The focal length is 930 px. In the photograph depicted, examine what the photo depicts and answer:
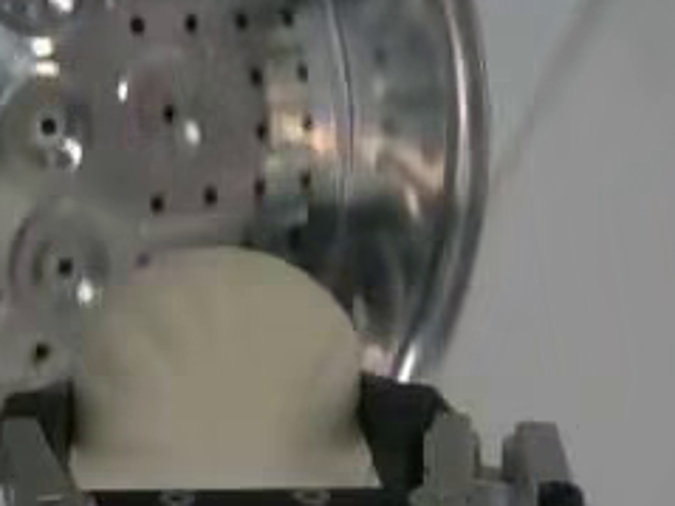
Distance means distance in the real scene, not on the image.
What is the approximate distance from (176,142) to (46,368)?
0.323 ft

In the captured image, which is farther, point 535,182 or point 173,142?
point 535,182

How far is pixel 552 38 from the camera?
726 millimetres

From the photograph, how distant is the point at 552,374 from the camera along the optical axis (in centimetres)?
58.1

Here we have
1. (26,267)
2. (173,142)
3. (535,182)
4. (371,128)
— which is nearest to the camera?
(26,267)

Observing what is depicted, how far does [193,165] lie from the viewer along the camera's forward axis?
1.175 ft

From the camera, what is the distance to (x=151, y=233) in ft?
1.14

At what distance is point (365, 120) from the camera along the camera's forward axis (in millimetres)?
389

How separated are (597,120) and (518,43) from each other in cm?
7.9

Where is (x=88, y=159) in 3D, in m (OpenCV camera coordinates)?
(-0.091, -0.034, 0.332)

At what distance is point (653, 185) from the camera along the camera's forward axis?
2.040 feet

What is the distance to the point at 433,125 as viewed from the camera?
14.70 inches

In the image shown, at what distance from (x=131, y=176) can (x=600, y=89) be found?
0.45 meters

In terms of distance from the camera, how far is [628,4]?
739mm

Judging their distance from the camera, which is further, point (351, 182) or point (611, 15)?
point (611, 15)

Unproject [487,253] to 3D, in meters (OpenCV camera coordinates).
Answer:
(0.100, -0.001, 0.671)

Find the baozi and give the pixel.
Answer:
(216,360)

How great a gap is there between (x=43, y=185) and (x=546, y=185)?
1.416ft
